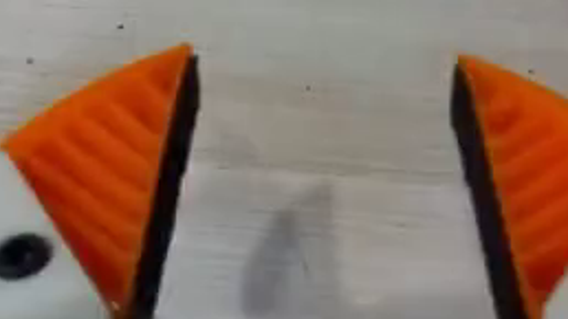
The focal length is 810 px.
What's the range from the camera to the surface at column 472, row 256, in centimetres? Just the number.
40.0
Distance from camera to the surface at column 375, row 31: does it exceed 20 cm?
yes
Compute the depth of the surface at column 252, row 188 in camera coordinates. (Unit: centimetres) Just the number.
40.9
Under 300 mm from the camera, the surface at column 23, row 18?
no
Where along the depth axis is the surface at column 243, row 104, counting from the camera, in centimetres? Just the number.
41.7
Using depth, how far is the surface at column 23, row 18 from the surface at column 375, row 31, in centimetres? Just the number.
18.8
